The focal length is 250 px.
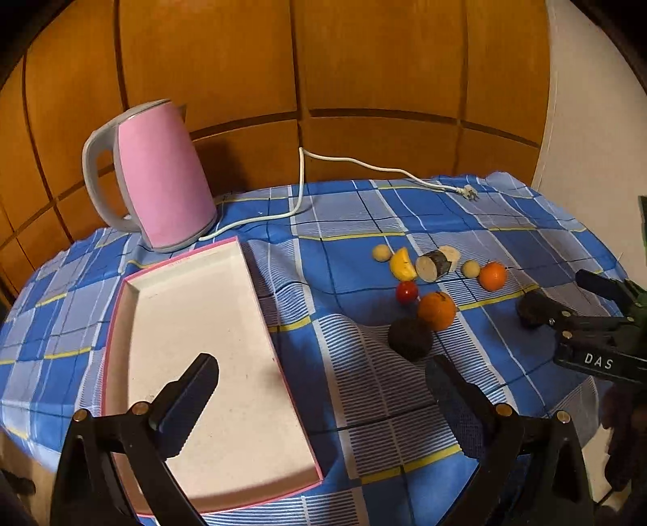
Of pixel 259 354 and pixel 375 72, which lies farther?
pixel 375 72

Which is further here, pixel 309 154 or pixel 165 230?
pixel 309 154

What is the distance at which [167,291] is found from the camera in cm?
28.8

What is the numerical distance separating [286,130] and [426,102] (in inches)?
12.51

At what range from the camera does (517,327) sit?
22.4 centimetres

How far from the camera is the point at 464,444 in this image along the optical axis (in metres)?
0.063

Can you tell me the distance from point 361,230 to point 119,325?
1.193 feet

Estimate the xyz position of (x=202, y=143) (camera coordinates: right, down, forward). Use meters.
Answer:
(-0.246, -0.287, 0.414)

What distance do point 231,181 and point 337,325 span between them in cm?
42.6

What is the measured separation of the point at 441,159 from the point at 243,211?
479 millimetres

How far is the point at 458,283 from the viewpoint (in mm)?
286

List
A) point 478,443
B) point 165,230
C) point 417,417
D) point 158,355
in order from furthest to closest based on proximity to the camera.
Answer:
point 165,230
point 158,355
point 417,417
point 478,443

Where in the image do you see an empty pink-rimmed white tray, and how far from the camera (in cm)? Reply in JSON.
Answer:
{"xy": [195, 344], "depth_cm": 22.8}

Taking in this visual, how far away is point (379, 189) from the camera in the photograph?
46.6cm

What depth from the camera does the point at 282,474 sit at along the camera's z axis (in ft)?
0.465

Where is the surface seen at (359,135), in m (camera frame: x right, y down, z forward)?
(0.081, -0.311, 0.459)

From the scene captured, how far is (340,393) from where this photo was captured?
0.626 ft

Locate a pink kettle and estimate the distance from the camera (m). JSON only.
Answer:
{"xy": [162, 179], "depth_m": 0.280}

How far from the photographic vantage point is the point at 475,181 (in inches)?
20.85
